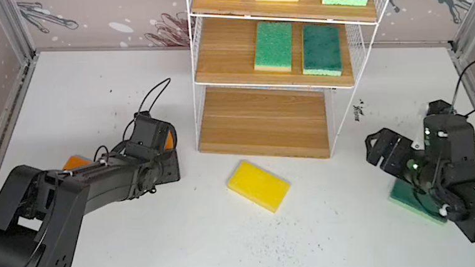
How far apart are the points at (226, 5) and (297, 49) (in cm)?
21.5
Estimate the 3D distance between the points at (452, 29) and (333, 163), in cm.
54.1
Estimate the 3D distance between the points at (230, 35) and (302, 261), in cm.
46.0
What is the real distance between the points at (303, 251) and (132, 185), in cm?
39.2
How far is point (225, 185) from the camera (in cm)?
97.0
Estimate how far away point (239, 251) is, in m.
0.881
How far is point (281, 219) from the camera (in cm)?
92.5
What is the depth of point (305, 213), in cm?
92.7
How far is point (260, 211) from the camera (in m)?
0.933
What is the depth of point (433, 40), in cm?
127.2
